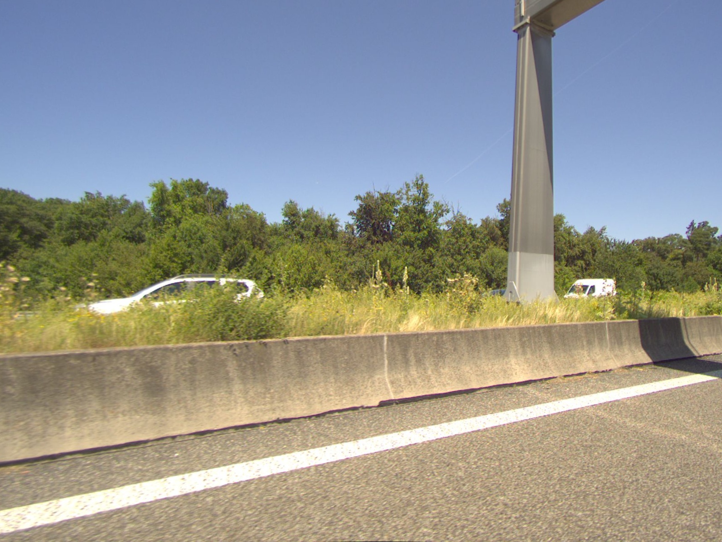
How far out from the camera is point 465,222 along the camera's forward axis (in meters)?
58.3

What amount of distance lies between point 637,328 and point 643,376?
1.65m

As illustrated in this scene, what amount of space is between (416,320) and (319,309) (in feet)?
4.90

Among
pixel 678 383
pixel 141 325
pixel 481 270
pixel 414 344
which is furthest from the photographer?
pixel 481 270

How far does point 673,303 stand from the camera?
983cm

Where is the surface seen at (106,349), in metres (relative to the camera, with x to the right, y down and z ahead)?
(-2.19, 0.65, 3.93)

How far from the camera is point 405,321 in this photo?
6065 millimetres

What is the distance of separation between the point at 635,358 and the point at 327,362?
579 centimetres

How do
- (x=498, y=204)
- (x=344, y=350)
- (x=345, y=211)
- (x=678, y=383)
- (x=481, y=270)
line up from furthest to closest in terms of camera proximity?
(x=498, y=204)
(x=345, y=211)
(x=481, y=270)
(x=678, y=383)
(x=344, y=350)

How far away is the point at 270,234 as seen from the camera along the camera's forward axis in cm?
5573

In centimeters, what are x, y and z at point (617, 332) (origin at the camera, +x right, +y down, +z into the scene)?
(454, 103, 764)

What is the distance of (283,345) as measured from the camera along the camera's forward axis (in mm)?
4685

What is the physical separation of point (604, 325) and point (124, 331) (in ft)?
23.7

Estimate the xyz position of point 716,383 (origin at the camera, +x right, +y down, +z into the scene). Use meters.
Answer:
(5.16, 1.56, 6.21)

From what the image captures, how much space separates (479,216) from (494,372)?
219ft

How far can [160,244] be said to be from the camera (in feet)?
150

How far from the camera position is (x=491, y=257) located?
179 feet

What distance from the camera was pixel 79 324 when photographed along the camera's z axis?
4498 millimetres

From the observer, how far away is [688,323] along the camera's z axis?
8.99 meters

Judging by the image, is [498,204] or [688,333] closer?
[688,333]

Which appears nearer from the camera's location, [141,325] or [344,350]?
[141,325]

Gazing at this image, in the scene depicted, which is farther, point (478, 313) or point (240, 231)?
point (240, 231)

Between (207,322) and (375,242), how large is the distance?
1871 inches
